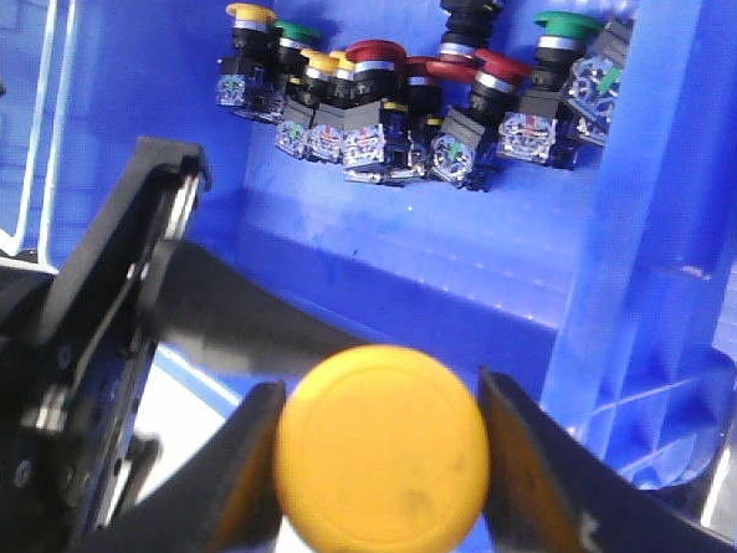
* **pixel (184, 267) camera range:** 6.2 in.
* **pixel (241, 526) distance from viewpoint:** 3.3 in.
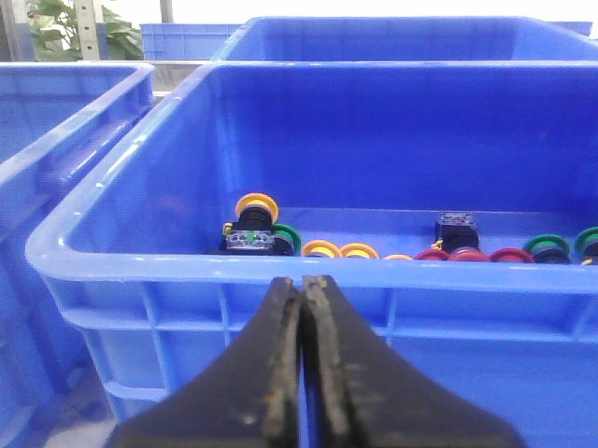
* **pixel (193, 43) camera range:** 47.7 in.
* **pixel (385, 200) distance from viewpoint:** 19.7 in.
